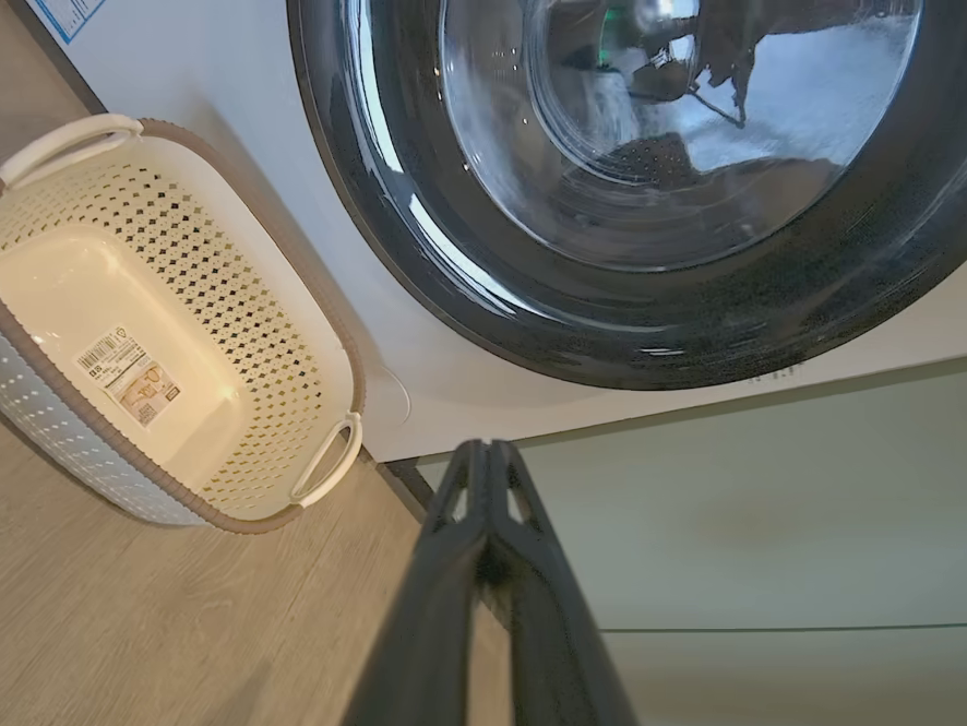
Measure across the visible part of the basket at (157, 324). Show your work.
Actual size ≈ 29.8 cm
Endpoints: (0, 167), (327, 494)
Size in pixels = √((327 - 0)² + (494 - 167)²) = 462 px
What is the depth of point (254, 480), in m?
0.48
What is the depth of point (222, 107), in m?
0.44
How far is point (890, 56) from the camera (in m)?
0.31
